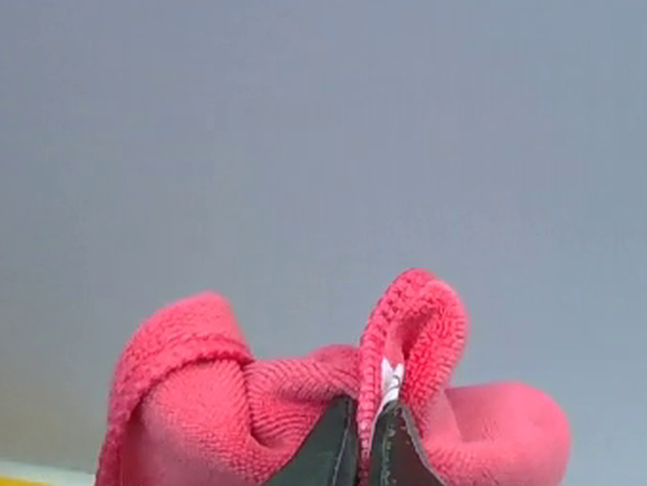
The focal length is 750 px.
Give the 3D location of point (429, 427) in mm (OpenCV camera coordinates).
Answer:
(19, 33, 130)

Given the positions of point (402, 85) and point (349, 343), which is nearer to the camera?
point (402, 85)

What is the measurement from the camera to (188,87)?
0.425m

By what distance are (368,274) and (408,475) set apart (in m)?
0.408

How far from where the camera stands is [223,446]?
5.41 inches

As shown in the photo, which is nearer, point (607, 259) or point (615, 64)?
point (615, 64)

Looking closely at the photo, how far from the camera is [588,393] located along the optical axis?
0.579m

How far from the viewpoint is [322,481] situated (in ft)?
0.327

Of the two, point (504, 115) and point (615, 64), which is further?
point (504, 115)

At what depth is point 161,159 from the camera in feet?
1.499

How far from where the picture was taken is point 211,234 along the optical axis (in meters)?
0.491

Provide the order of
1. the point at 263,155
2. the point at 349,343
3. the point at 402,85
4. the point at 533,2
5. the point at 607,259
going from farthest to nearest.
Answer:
1. the point at 349,343
2. the point at 607,259
3. the point at 263,155
4. the point at 402,85
5. the point at 533,2

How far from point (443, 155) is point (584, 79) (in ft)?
0.298

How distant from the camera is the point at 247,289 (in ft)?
1.715

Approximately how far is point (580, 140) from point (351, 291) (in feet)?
0.607

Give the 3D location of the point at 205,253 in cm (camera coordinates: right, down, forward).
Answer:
(-7.6, 0.8, 50.3)

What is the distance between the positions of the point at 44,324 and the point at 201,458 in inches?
17.87

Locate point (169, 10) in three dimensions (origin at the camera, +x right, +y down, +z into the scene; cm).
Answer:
(-7.7, -11.8, 39.8)

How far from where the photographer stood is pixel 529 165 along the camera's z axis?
1.448ft

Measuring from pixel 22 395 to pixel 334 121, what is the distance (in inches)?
14.09

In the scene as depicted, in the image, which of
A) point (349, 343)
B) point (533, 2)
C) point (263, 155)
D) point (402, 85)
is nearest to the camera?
point (533, 2)

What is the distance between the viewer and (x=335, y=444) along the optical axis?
115mm

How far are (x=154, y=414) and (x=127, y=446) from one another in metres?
0.012
